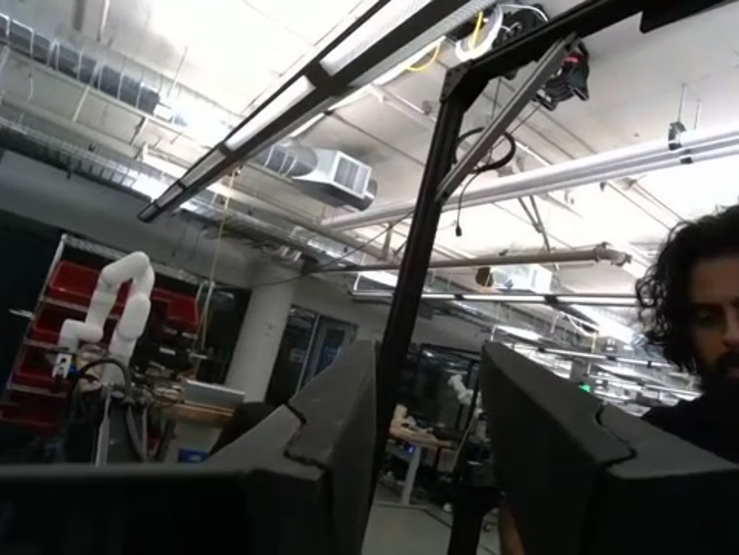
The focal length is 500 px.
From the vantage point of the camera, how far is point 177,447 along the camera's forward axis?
10.738 ft

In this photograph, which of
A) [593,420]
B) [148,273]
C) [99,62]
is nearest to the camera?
[593,420]

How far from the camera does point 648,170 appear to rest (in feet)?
8.40

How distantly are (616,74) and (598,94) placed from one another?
174 millimetres

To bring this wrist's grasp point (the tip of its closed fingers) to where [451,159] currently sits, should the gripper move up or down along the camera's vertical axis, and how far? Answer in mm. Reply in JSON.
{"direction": "up", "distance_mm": 213}

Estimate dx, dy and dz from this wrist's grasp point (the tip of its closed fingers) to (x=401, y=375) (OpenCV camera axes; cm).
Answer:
(3.6, 13.1, 66.0)

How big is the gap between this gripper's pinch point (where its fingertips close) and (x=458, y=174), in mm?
714

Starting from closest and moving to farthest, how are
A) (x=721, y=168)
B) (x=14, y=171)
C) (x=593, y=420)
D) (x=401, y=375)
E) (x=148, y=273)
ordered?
(x=593, y=420)
(x=401, y=375)
(x=148, y=273)
(x=721, y=168)
(x=14, y=171)

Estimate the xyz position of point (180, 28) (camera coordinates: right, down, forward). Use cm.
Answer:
(-111.9, -147.7, 298.9)

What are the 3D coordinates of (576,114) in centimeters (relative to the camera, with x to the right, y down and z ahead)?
(118.5, -92.9, 281.5)

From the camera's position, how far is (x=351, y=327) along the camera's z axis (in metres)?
5.73

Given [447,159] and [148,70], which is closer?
[447,159]

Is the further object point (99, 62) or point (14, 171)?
point (14, 171)

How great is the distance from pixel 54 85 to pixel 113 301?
8.247 feet

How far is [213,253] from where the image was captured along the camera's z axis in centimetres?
530.8

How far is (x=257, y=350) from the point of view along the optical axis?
5292 mm

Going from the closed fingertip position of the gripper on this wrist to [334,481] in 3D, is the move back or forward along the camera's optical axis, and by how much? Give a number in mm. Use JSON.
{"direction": "back", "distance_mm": 47}

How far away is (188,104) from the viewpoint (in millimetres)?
3455

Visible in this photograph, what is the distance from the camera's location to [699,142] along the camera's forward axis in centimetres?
226.8

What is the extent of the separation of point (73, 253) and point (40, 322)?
81.9cm

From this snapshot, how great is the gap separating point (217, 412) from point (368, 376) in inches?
98.77

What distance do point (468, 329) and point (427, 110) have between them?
3259 millimetres

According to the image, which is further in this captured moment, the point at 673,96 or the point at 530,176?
the point at 530,176

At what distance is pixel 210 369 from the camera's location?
5.12 metres

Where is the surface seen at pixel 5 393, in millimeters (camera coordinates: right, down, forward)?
(-2637, 843, 3648)

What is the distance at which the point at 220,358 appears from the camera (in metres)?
5.18

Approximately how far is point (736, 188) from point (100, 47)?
4024 mm
